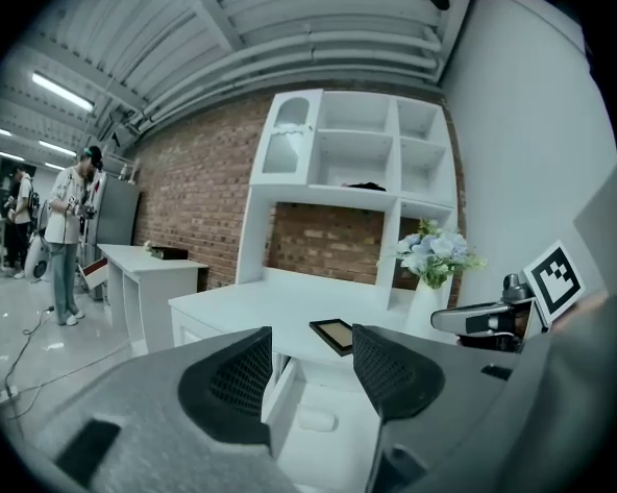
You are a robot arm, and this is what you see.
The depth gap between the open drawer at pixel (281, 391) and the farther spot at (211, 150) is 956 millimetres.
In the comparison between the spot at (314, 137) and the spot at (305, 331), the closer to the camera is the spot at (305, 331).
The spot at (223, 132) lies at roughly 1180 millimetres from the camera.
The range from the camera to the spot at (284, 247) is 986 millimetres.
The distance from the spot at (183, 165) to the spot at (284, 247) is 1429 millimetres.
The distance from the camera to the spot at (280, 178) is 684 millimetres.
